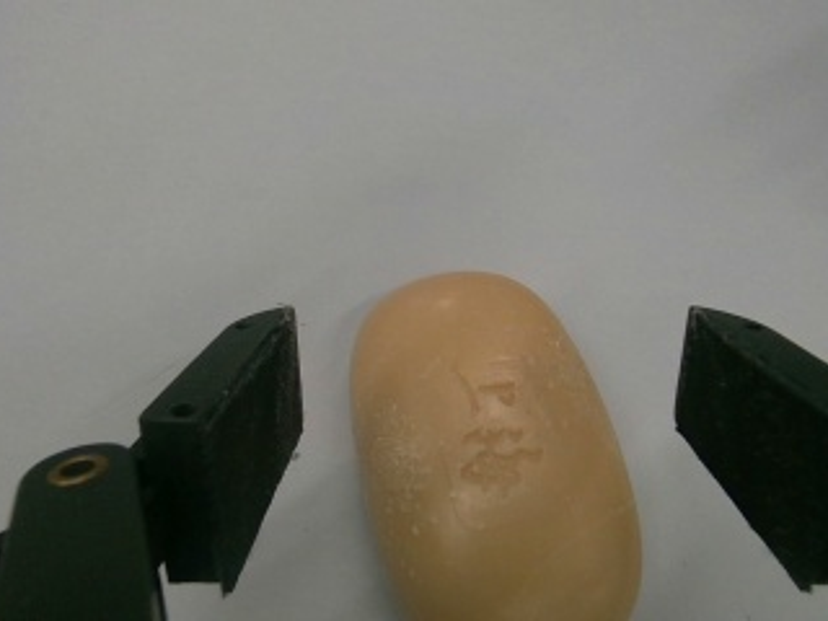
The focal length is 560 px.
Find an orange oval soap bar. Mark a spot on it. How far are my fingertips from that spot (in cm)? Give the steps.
Where the fingertips would meet: at (477, 348), depth: about 11.4 cm
Orange oval soap bar: at (500, 498), depth: about 11.2 cm
Ahead = object depth - fingertip depth = 11.2 - 11.4 = -0.2 cm
Right of the fingertips: about 0.5 cm
Down from the fingertips: about 3.0 cm
Distance = sqrt(ahead^2 + right^2 + down^2) = sqrt((-0.2)^2 + 0.5^2 + 3.0^2) = 3.0 cm
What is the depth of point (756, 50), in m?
0.231
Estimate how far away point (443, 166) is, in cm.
19.4
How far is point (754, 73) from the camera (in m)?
0.223
